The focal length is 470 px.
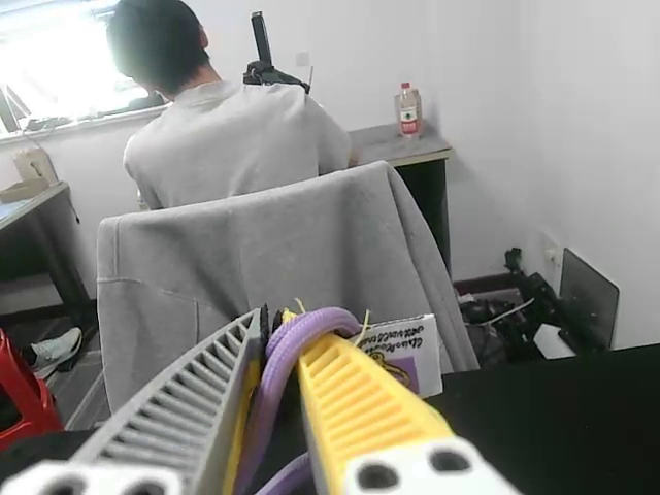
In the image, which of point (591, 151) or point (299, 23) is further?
point (299, 23)

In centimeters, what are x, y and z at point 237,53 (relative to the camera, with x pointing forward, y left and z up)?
(199.6, 33.8, 80.6)

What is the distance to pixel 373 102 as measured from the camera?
6.701ft

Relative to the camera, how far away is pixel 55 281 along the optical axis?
2.385 meters

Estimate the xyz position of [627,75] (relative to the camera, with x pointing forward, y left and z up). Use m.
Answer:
(1.131, -0.755, 0.403)

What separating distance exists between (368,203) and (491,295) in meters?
1.561

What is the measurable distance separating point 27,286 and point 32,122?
2.738 feet

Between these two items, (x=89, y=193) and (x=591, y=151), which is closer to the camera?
(x=591, y=151)

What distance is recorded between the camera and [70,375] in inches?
79.87

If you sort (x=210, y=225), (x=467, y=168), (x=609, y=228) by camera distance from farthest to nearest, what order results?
(x=467, y=168) → (x=609, y=228) → (x=210, y=225)

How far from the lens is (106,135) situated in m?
2.224

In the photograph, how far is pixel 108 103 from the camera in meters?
2.186

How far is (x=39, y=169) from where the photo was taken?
226.0 cm

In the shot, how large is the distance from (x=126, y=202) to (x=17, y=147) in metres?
0.554

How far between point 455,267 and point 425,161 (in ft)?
1.744

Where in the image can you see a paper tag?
(397, 345)

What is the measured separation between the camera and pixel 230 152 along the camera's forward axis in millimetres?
838

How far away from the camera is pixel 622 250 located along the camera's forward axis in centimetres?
130.2
